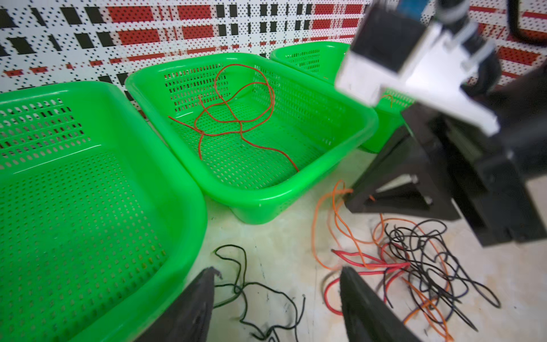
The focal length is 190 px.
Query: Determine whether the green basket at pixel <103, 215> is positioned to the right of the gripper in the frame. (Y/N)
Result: N
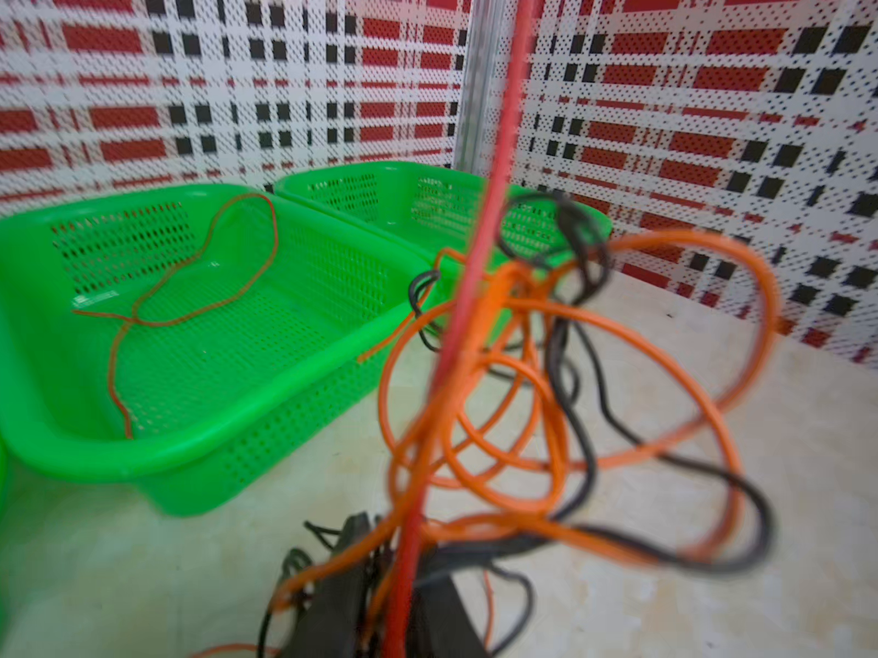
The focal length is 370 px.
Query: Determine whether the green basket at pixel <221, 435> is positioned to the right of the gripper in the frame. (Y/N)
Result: N
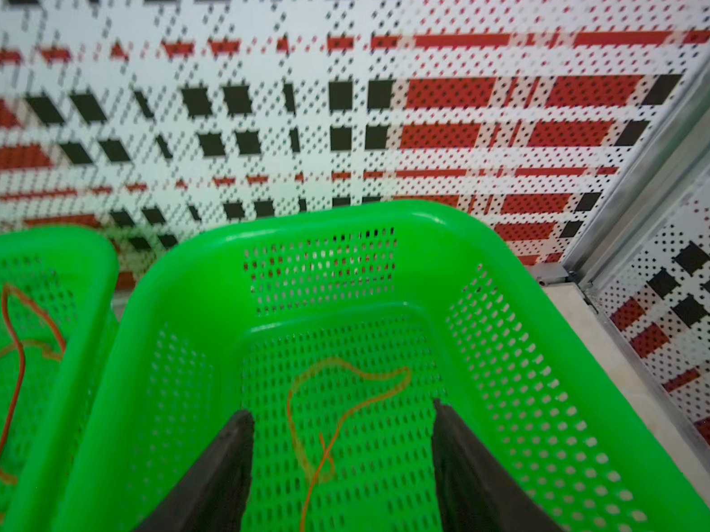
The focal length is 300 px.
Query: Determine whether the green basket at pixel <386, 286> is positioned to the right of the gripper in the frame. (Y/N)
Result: Y
